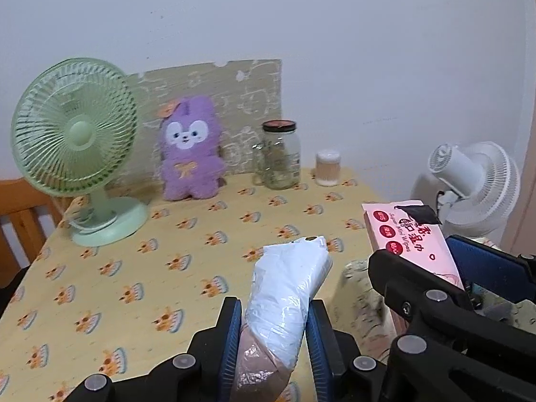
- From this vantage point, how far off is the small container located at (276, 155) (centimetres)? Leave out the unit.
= 60.1
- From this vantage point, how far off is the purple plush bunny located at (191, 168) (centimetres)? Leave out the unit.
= 57.6
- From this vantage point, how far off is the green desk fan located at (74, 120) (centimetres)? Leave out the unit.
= 32.8
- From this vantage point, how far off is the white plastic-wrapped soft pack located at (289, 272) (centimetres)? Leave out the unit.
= 12.1
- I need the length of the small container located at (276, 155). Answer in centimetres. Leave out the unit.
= 14.9
